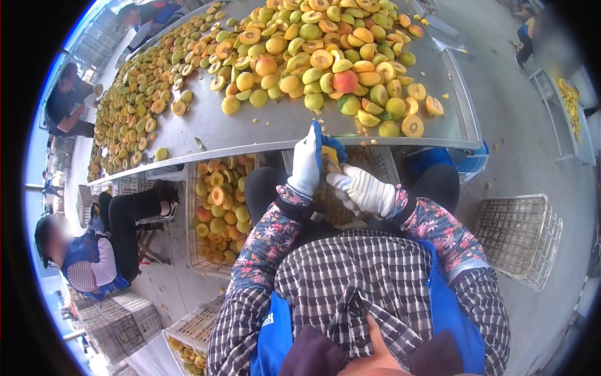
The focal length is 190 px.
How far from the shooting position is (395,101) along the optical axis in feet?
1.482

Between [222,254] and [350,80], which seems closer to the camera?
[350,80]

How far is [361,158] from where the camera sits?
34.33 inches

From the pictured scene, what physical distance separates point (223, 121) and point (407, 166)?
0.812 m

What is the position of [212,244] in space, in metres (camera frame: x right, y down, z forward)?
(-0.481, 0.226, 0.759)

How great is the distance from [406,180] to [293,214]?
739 mm

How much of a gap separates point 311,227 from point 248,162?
0.464 metres

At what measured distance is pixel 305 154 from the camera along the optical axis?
35.2 cm

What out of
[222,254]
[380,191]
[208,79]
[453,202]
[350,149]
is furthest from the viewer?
[350,149]

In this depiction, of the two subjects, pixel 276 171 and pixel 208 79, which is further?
pixel 208 79

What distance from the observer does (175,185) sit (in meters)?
0.937

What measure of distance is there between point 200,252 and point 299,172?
2.255ft

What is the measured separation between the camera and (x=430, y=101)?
1.482ft

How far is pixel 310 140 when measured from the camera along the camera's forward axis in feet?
1.141

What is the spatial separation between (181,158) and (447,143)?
81.0 centimetres

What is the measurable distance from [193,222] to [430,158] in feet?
3.300

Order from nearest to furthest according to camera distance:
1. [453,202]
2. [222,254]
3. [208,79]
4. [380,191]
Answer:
[380,191]
[453,202]
[208,79]
[222,254]

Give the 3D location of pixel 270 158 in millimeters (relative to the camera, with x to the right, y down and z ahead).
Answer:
(-208, -153, 805)

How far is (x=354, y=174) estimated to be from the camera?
13.31 inches

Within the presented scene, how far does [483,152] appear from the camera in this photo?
593 mm

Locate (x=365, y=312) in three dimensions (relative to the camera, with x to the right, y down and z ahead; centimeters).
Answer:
(5.7, 14.4, 19.8)

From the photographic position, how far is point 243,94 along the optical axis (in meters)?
0.510
